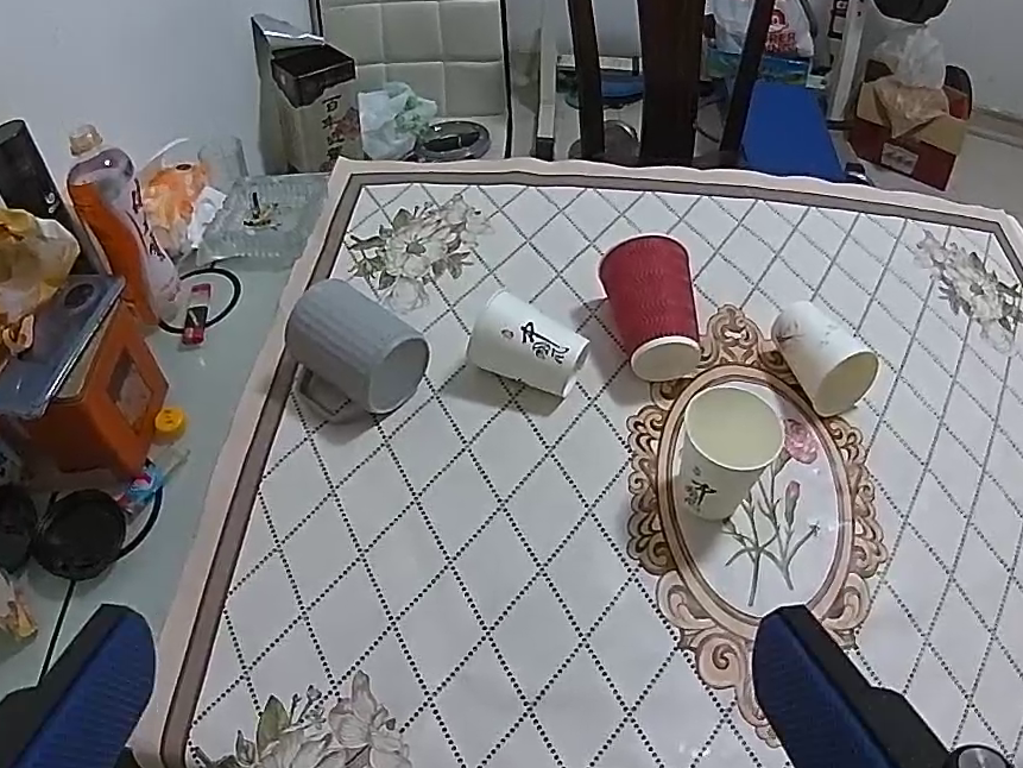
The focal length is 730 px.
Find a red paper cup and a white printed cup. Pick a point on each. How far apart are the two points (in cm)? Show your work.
Red paper cup: at (644, 274), depth ~ 61.1 cm
White printed cup: at (518, 344), depth ~ 59.4 cm
Offset across the image ~ 12.9 cm
Depth offset = 61.1 - 59.4 = 1.7 cm
Straight-line distance = sqrt(offset across the image**2 + depth offset**2) = sqrt(12.9**2 + 1.7**2) = 13.0 cm
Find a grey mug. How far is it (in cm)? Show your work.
Pixel: (360, 359)
Edges: (292, 312), (407, 399)
Span in the image = sqrt((407 - 292)**2 + (399 - 312)**2) = 144 px
Physical span ~ 12.3 cm
Depth = focal length * physical span / span in the image = 730 * 12.3 / 144 = 62.4 cm
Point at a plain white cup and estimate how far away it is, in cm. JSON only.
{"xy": [730, 429], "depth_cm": 49.0}
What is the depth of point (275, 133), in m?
1.276
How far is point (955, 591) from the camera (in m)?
0.465
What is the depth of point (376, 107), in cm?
136.4
